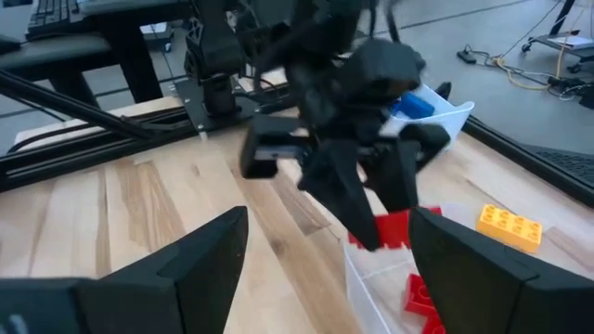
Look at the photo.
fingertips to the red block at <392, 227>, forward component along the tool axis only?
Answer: 3.0 inches along the approach axis.
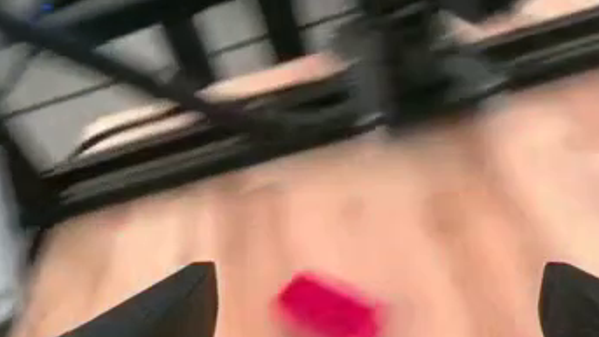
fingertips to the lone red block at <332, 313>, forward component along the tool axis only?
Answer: 7.9 inches along the approach axis.
